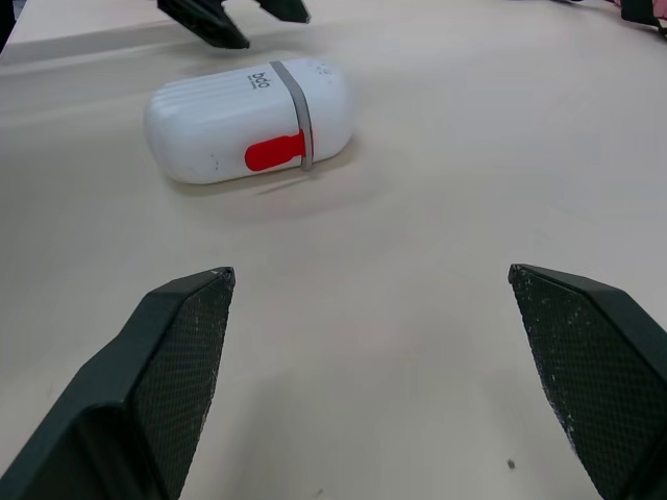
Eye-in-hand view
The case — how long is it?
Around 4.2 in, longest side.
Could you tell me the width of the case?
Maybe 2.3 in.
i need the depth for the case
7.8 in.
